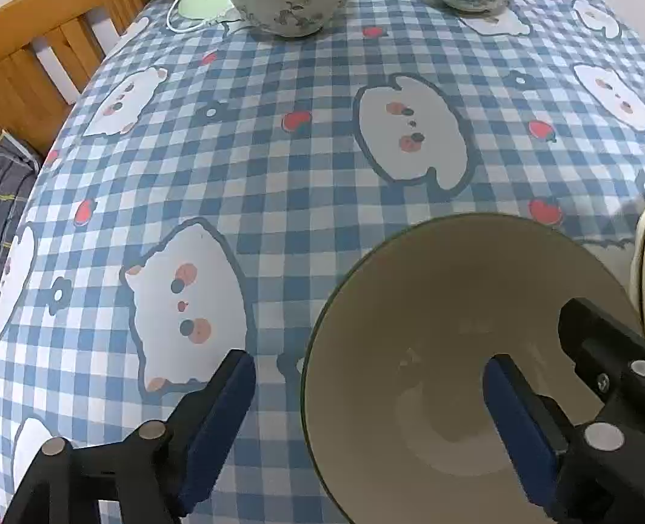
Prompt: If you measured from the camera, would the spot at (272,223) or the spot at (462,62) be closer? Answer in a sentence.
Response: Comparing the spot at (272,223) and the spot at (462,62), the smaller distance from the camera belongs to the spot at (272,223).

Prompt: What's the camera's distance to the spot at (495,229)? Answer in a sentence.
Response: The camera's distance to the spot at (495,229) comes out to 12.0 centimetres.

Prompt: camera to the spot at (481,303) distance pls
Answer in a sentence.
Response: The z-distance from the camera to the spot at (481,303) is 12.9 centimetres.

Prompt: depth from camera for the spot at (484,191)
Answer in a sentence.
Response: Relative to the camera, the spot at (484,191) sits at a depth of 21.6 centimetres.

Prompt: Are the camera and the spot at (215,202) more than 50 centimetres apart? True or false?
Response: false

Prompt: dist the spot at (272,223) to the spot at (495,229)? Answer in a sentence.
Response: The Euclidean distance from the spot at (272,223) to the spot at (495,229) measures 13.8 centimetres.

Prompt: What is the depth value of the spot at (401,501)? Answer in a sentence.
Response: The z-distance from the camera to the spot at (401,501) is 10.5 centimetres.

